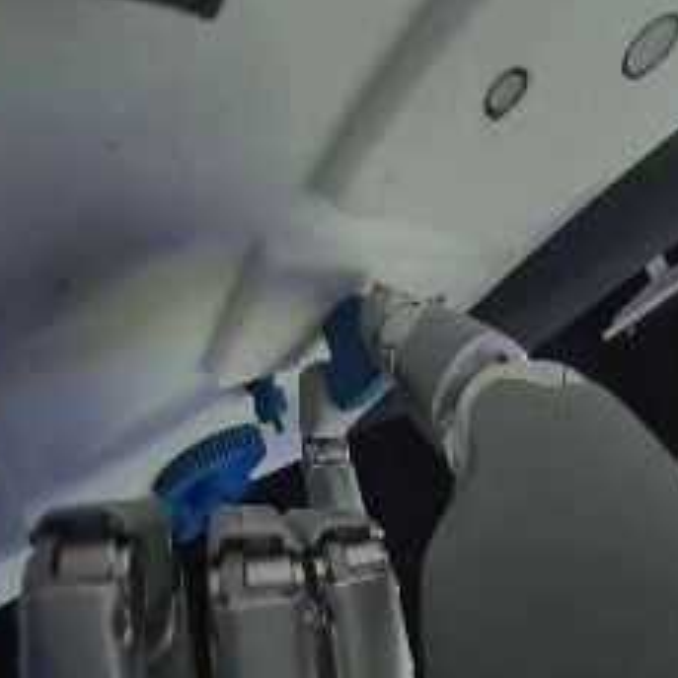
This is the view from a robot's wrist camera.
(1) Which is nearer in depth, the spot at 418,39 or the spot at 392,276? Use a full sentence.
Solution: Of the spot at 392,276 and the spot at 418,39, the one nearer the lens is the spot at 418,39.
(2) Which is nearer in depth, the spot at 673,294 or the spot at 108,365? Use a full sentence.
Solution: Of the spot at 108,365 and the spot at 673,294, the one nearer the lens is the spot at 108,365.
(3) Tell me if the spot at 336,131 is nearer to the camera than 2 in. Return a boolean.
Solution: False
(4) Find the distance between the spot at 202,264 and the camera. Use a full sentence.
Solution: From the viewpoint of this photo, the spot at 202,264 is 3.7 in away.
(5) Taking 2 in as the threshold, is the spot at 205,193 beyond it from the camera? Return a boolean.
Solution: True
